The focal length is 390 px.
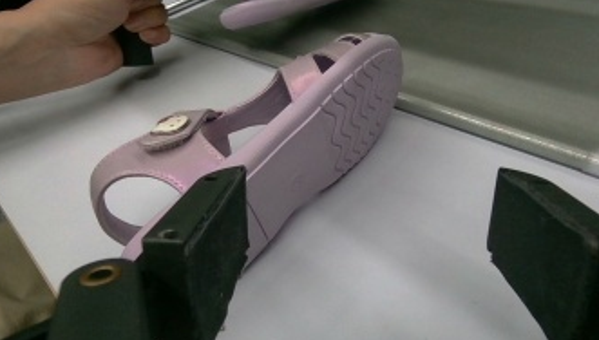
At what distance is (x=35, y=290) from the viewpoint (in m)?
0.337

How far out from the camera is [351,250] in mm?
183

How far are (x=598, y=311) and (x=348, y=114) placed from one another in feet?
0.430

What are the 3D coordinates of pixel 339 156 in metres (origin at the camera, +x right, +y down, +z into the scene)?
(0.020, -0.007, 0.195)

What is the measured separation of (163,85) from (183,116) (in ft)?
0.597

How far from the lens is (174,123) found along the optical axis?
168 mm

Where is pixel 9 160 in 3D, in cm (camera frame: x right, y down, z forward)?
(-20.5, -0.7, 29.6)

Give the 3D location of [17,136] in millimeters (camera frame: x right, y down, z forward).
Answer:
(-218, -26, 321)

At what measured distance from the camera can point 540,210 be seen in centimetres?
7.8

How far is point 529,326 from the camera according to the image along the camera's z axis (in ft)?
0.466

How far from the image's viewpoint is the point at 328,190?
0.698 ft

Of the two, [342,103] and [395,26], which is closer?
[342,103]

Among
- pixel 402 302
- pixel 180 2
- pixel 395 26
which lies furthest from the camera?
pixel 180 2

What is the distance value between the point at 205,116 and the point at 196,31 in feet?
0.818

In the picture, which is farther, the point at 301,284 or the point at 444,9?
the point at 444,9

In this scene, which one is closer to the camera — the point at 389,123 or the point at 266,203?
the point at 266,203

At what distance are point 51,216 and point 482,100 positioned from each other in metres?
0.271

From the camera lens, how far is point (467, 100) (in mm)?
244

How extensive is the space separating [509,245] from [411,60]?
0.231 metres

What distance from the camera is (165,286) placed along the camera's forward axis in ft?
0.230

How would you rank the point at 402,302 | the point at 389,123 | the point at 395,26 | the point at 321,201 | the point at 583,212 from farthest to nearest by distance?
the point at 395,26, the point at 389,123, the point at 321,201, the point at 402,302, the point at 583,212

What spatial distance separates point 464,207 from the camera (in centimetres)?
18.7

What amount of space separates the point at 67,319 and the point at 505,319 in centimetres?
14.7
